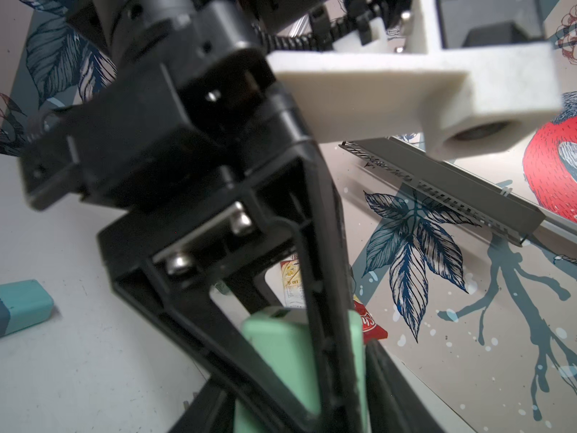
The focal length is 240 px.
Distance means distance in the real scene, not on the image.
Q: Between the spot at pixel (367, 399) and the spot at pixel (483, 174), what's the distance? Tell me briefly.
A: Approximately 64.2 cm.
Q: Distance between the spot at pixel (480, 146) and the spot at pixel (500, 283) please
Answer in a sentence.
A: I get 60.2 cm.
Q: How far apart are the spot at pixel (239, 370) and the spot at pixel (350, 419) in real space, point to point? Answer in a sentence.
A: The distance is about 3.2 cm.
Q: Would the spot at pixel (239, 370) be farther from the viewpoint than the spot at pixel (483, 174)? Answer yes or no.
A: no
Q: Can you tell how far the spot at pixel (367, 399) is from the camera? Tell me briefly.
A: About 8.1 cm.
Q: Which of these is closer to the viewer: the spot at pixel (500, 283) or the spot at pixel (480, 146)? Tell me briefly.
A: the spot at pixel (480, 146)
